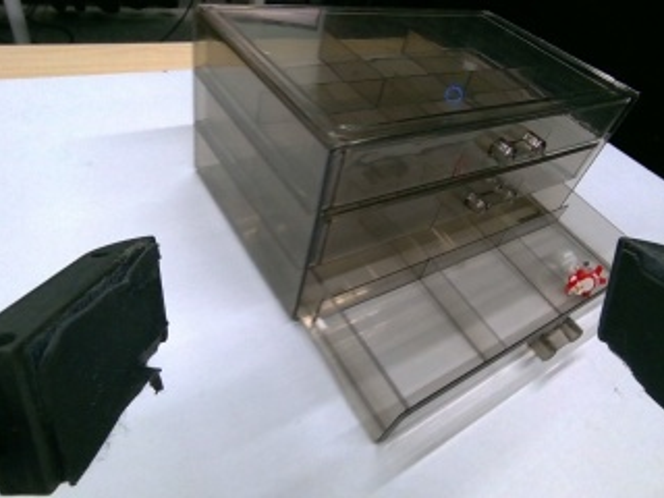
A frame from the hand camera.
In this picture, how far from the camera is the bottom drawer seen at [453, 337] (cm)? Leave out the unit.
24.0
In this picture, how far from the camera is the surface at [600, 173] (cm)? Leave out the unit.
41.3
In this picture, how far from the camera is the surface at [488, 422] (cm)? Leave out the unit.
21.1
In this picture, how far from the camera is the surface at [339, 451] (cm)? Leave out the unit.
19.0
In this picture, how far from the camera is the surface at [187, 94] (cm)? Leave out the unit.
36.5
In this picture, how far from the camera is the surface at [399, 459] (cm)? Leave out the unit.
19.2
